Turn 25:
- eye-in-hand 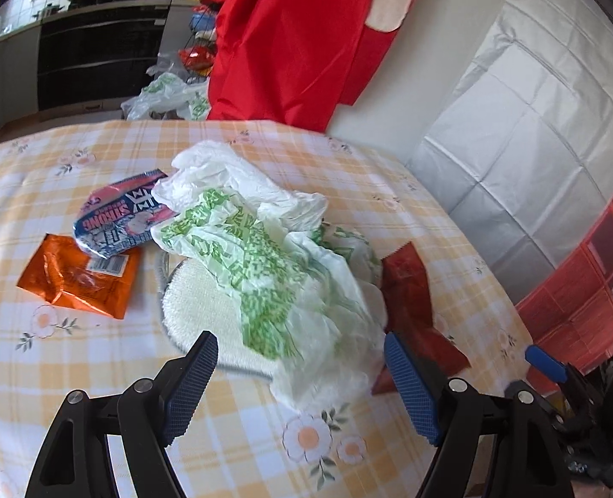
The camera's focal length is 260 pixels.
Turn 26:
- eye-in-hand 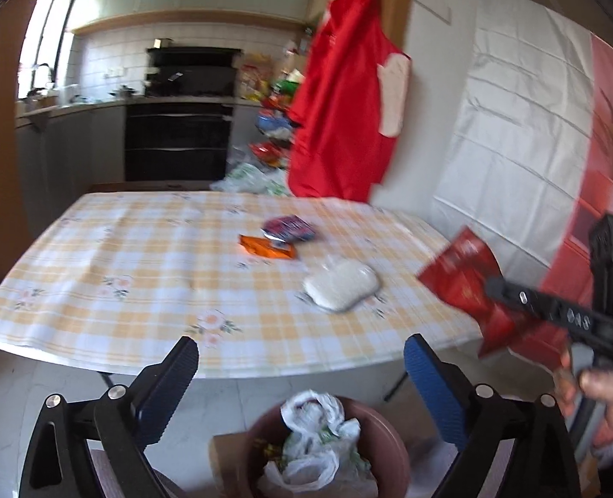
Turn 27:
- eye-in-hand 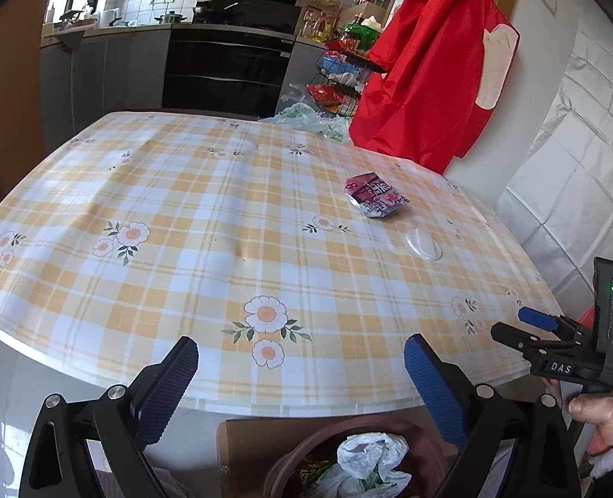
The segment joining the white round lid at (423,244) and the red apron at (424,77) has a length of 442 mm.
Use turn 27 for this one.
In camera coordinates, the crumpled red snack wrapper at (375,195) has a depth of 409 mm.
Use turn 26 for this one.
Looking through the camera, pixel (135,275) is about 370 mm away.
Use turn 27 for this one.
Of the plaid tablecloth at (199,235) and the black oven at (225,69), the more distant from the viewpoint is the black oven.
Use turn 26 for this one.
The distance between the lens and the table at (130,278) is 361 mm.
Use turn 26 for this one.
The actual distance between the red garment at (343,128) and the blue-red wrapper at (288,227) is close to 388 mm.
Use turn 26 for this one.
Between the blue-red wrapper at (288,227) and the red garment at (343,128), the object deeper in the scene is the red garment.
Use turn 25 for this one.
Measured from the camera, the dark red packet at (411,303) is 212 mm away.
